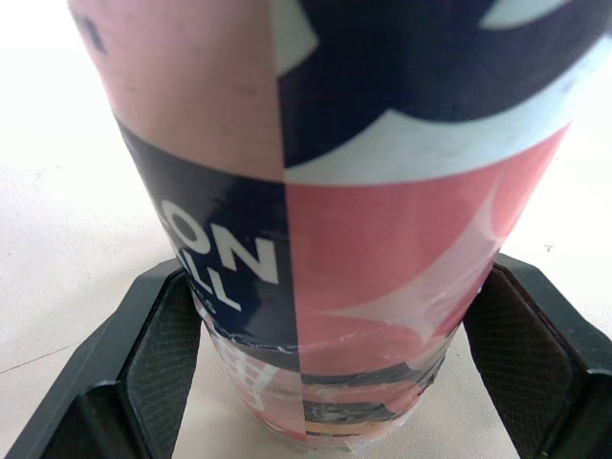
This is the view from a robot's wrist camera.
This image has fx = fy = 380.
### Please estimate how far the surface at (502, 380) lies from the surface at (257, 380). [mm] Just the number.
46

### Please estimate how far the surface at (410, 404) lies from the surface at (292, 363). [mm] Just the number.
36

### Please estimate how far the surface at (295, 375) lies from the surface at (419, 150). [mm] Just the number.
43

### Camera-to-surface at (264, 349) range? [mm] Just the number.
62

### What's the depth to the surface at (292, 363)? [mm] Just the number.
62

